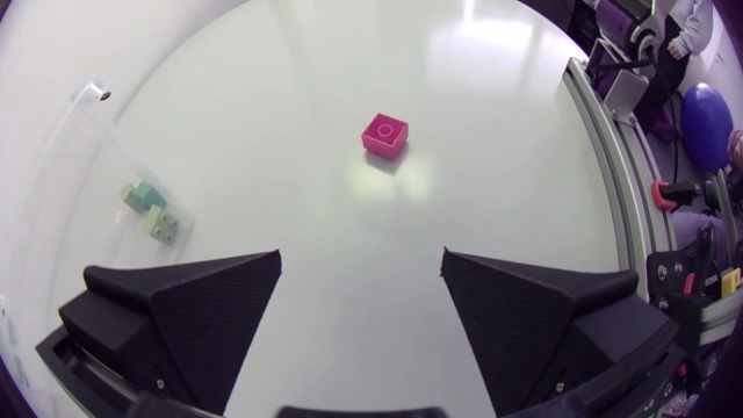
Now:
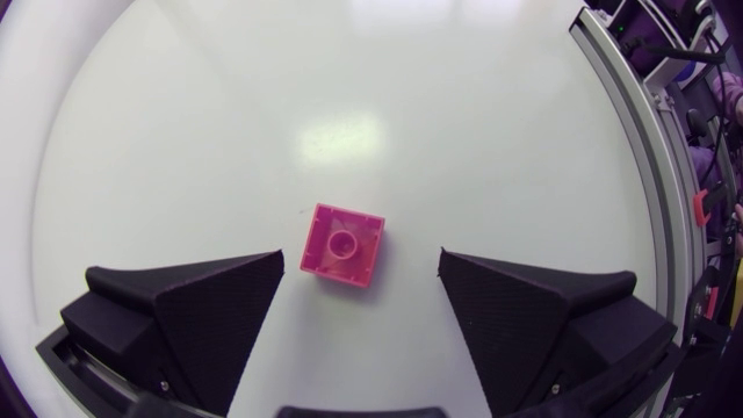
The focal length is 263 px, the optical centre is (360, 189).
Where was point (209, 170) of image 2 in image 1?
[317, 102]
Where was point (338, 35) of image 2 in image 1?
[406, 57]
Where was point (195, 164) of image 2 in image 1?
[309, 98]
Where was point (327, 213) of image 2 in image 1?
[381, 118]
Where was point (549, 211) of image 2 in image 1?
[509, 159]
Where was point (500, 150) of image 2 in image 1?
[482, 123]
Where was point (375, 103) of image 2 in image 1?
[418, 91]
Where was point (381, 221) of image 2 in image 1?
[406, 124]
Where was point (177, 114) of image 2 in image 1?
[300, 74]
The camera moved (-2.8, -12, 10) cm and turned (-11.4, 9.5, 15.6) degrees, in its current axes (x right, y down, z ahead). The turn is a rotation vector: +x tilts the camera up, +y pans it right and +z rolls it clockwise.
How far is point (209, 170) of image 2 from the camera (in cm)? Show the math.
In image 1: (317, 102)
Lens distortion: too large to triangulate
Estimated depth ≈ 15.4 cm
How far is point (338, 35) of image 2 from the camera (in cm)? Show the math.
In image 1: (406, 57)
Lens distortion: too large to triangulate
Estimated depth ≈ 17.6 cm
